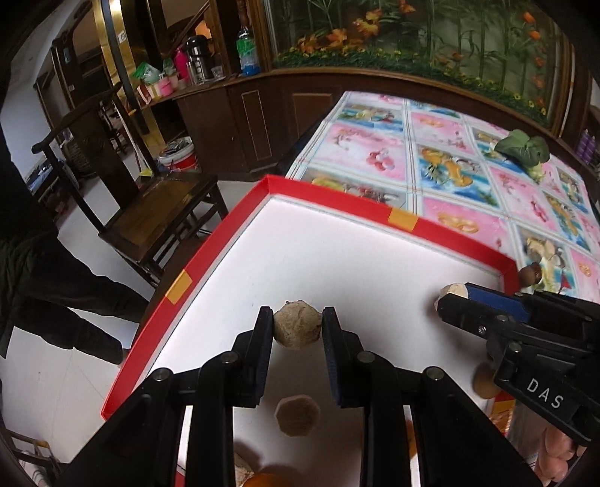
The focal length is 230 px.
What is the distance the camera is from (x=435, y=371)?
6.5 centimetres

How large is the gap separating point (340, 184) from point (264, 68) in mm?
1219

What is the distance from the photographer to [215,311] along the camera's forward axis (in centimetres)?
16.5

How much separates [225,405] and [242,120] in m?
1.425

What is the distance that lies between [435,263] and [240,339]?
0.563ft

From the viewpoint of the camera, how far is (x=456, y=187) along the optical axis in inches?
9.61

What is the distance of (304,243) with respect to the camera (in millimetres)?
198

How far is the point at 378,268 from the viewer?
0.179 metres

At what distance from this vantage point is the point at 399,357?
0.136 m

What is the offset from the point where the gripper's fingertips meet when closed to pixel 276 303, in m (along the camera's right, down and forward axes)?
(-0.015, 0.002, 0.036)

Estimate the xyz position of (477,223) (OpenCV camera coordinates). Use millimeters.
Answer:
(207, -35, 207)

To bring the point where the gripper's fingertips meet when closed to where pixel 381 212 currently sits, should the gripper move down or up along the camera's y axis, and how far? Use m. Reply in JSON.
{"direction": "up", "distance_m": 0.070}

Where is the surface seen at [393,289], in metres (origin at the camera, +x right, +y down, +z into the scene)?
(0.075, 0.027, 0.168)

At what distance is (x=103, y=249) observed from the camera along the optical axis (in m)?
1.359

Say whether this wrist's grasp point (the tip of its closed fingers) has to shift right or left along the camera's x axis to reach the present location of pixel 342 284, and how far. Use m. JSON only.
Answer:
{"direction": "right", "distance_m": 0.034}

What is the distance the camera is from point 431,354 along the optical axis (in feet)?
0.441

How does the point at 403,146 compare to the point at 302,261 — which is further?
the point at 403,146

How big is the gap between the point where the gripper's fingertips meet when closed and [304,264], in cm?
6.1

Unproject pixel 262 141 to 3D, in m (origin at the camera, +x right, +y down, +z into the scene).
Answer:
(-0.219, -0.707, 1.318)

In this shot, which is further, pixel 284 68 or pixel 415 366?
pixel 284 68

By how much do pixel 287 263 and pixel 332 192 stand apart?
7.5cm

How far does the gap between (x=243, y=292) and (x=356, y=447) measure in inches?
5.46

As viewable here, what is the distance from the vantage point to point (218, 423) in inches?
1.88

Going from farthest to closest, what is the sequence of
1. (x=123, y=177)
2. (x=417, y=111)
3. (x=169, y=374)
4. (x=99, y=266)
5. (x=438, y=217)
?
(x=99, y=266)
(x=123, y=177)
(x=417, y=111)
(x=438, y=217)
(x=169, y=374)

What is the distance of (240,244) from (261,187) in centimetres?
5.8

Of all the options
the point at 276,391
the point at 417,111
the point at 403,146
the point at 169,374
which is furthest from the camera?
the point at 417,111

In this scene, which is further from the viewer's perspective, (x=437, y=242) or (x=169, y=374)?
(x=437, y=242)
